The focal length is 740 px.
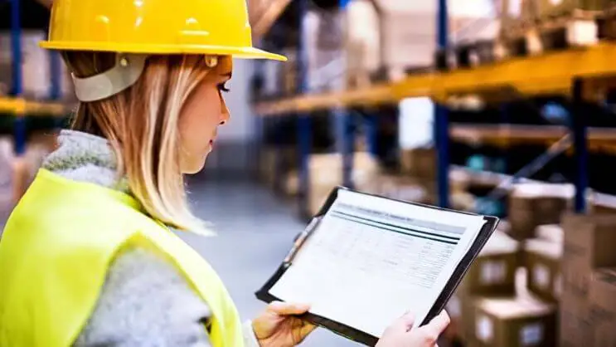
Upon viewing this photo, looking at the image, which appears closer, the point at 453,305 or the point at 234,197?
the point at 453,305

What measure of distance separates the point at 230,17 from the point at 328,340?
3.20 metres

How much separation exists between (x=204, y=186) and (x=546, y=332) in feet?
35.4

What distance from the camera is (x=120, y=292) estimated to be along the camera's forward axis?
1003mm

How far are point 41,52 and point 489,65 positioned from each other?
8.37m

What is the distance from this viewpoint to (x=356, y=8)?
19.7ft

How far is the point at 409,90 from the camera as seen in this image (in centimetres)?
487

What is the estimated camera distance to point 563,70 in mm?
2820

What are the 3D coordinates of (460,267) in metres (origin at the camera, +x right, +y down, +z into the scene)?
(0.27, 0.16, 1.29)

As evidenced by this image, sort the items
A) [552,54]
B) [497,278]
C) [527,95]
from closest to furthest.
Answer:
[552,54], [497,278], [527,95]

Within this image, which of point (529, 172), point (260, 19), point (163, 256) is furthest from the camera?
point (260, 19)

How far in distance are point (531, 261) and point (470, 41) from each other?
1.21 metres

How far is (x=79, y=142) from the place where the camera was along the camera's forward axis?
1.17 meters

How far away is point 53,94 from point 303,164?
4246mm

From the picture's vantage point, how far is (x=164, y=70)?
1159 millimetres

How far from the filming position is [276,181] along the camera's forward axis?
41.7 ft

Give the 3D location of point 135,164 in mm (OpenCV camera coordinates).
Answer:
(-270, -14, 1152)

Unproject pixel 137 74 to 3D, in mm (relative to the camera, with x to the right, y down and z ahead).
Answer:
(-267, -155, 1149)

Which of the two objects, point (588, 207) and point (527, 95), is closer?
point (588, 207)

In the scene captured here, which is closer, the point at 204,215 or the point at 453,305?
the point at 453,305

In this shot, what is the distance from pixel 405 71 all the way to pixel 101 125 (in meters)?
4.04

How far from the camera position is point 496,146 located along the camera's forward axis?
753cm

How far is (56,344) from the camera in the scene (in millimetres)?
1005
